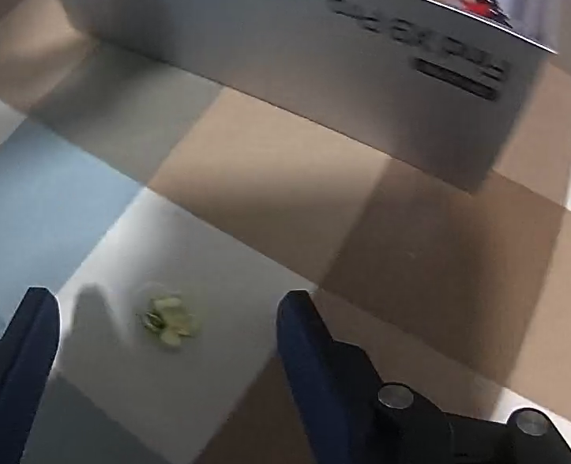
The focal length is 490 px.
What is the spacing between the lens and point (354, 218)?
14.6 cm

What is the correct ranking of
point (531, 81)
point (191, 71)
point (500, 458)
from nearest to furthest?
point (500, 458)
point (531, 81)
point (191, 71)

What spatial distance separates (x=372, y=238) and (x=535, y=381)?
0.066 meters

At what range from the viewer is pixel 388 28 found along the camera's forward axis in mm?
111

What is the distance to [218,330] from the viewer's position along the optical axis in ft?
0.433

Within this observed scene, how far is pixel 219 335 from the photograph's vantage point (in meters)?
0.132

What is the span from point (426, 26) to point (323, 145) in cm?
6.0

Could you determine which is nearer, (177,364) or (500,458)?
(500,458)

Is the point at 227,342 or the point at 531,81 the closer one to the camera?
the point at 531,81

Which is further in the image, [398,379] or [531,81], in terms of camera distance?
[398,379]

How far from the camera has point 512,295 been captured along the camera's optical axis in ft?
0.438

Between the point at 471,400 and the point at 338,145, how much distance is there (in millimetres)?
89

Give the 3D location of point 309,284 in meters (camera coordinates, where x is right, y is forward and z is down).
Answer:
(0.007, 0.137, 0.015)

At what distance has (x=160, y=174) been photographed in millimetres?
154

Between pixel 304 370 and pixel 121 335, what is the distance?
0.059 metres

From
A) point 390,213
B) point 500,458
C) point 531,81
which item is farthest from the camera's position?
point 390,213

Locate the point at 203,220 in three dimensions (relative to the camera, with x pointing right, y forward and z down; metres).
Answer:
(-0.025, 0.146, -0.003)

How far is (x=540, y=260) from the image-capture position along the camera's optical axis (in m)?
0.137

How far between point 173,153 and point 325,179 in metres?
0.051

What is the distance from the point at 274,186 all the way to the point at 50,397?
0.304 ft

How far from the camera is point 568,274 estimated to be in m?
0.135

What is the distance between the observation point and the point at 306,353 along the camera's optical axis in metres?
0.100

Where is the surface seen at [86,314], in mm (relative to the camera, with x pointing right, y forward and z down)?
(-57, 134, 26)
